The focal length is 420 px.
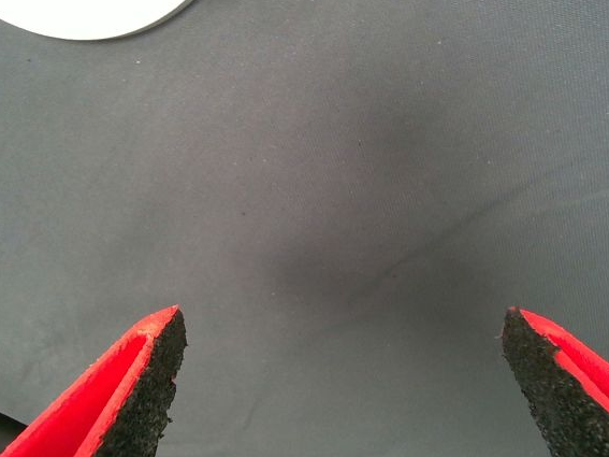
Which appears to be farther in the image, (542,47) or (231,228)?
(231,228)

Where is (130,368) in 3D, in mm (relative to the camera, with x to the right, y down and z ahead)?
(-31, 25, 74)

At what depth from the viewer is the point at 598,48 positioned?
0.148 metres

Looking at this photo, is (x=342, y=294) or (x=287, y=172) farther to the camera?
(x=342, y=294)

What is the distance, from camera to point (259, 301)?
19.9 cm

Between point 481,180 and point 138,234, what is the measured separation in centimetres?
15.2

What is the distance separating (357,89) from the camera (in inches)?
6.24

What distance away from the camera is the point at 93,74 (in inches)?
6.36

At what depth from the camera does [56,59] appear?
160 millimetres

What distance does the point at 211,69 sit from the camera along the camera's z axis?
15.9 centimetres

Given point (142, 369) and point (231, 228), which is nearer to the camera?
point (142, 369)

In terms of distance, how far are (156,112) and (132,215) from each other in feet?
0.158

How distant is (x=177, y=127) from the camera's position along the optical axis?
0.552 ft

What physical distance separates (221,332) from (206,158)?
88 mm

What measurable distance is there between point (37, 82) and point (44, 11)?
0.029m

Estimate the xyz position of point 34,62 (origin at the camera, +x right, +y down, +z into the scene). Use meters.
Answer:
(-0.106, -0.065, 0.161)

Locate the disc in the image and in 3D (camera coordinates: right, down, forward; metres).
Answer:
[80, 2], at (-0.080, -0.080, 0.145)

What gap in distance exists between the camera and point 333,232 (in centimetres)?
18.3
